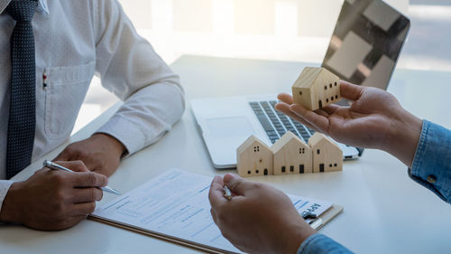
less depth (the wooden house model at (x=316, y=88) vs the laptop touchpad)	The wooden house model
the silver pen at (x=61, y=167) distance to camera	113.8 centimeters
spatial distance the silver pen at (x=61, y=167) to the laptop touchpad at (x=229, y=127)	40.3 centimeters
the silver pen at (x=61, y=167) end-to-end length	12.1 centimeters
